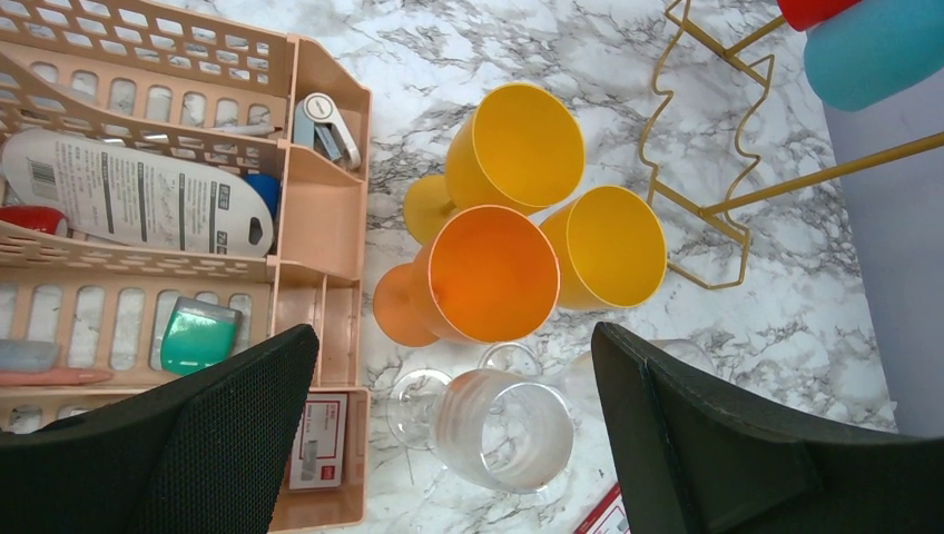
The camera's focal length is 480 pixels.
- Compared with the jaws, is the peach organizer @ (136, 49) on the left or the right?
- Left
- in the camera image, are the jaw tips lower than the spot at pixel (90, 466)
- No
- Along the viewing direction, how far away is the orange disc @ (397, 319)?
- 41.8 cm
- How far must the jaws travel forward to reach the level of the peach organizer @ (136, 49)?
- 27.0 cm
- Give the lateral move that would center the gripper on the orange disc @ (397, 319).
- 6.0 cm to the left
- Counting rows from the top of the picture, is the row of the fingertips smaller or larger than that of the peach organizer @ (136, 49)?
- Larger
